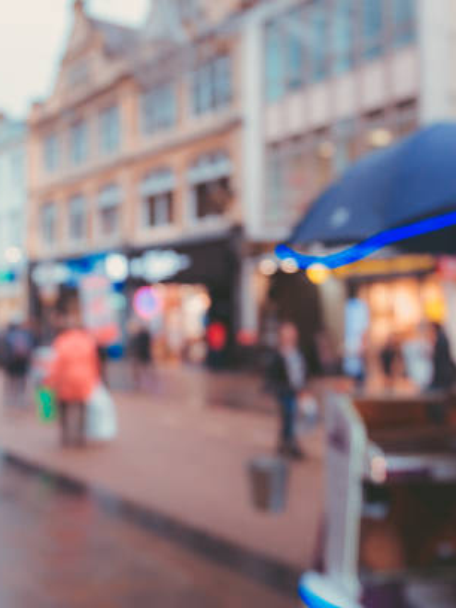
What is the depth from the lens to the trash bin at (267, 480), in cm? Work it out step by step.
Edges: (267, 455), (267, 512)
Real span across the line of sight ≈ 40.0 cm
Apparent span = 512 - 455 = 57 px
Focal length ≈ 730 px
Depth = focal length × real span / apparent span = 730 × 40.0 / 57 = 512.3 cm
